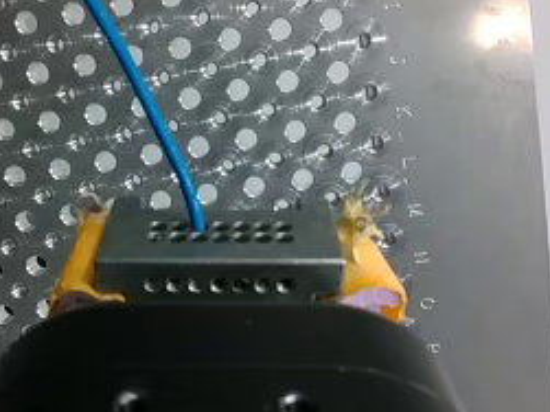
I'd like the distance from the camera to the surface at [242, 191].
~273 millimeters
How far back from the lens is the surface at [424, 167]?
~270 millimeters
Give me the range from the camera to the surface at [191, 62].
~261 millimeters
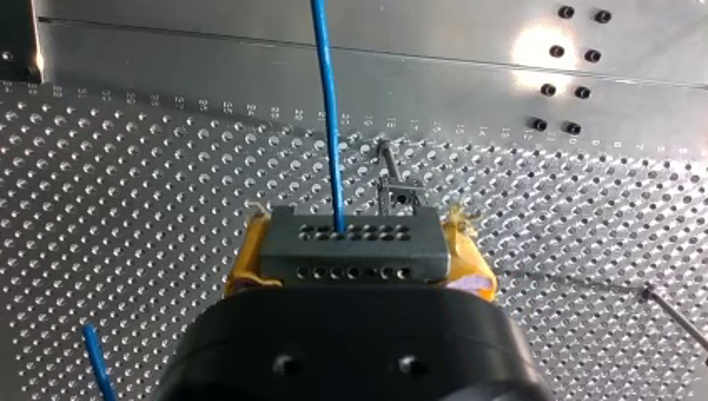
I'd like the distance from the camera to the perforated bench at [126, 167].
~464 millimeters
How far back from the lens is the thin post at [391, 161]?
~432 millimeters
Give me the range from the camera to the surface at [638, 151].
~478 millimeters
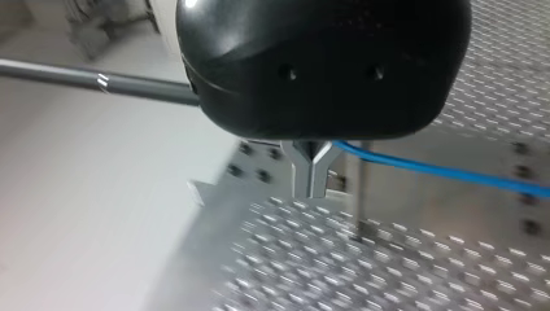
I'd like the distance from the camera to the thin post at [359, 195].
~277 millimeters
How far back from the lens is the surface at [107, 189]?
~1381 millimeters
Give me the range from the camera to the surface at [367, 205].
~325 millimeters
